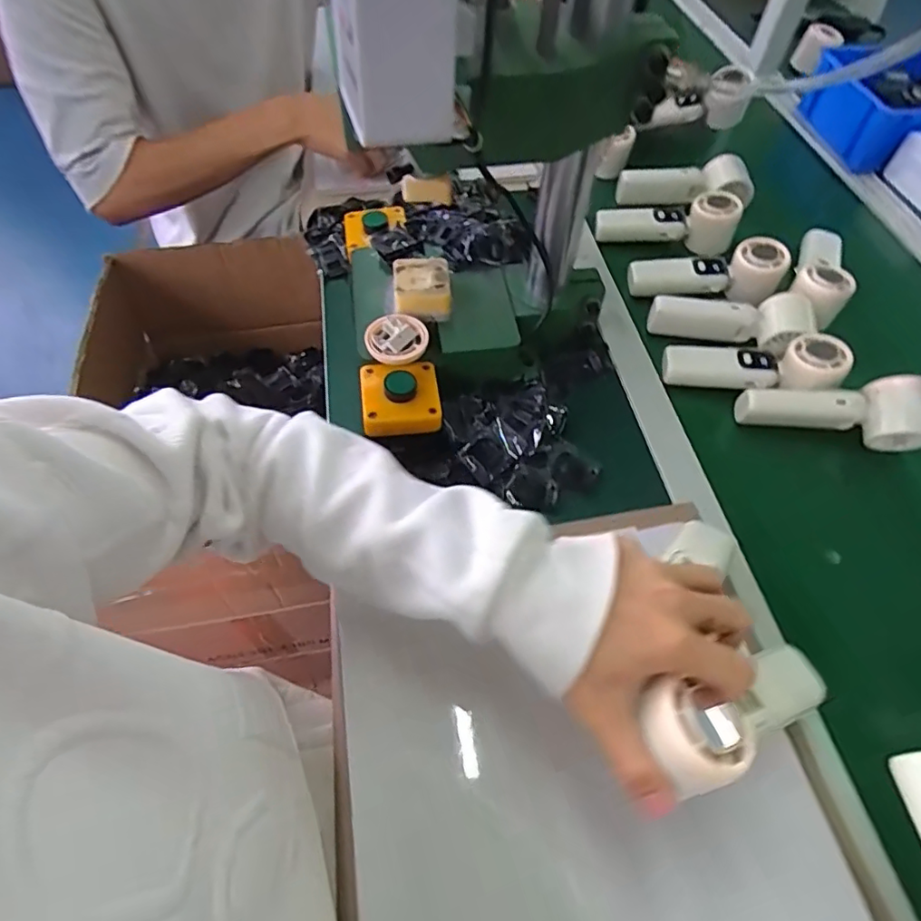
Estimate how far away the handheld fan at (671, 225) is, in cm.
68.4
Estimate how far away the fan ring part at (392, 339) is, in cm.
51.3
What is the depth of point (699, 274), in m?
0.60
